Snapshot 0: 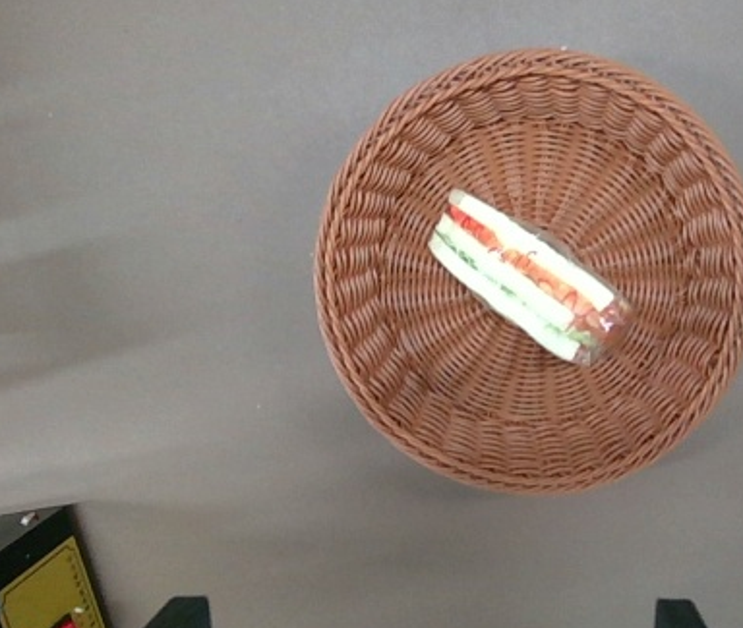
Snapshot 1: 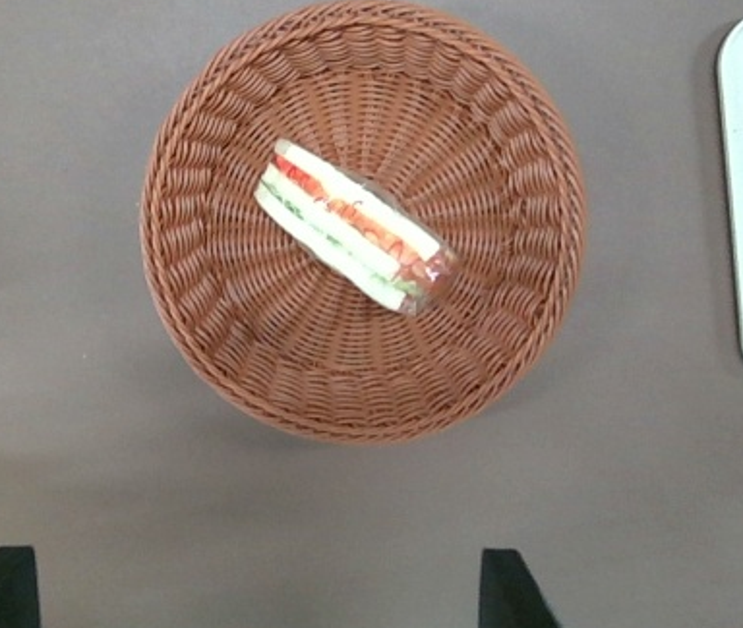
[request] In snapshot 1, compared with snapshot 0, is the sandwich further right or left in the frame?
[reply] left
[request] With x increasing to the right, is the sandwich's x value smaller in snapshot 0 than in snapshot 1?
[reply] no
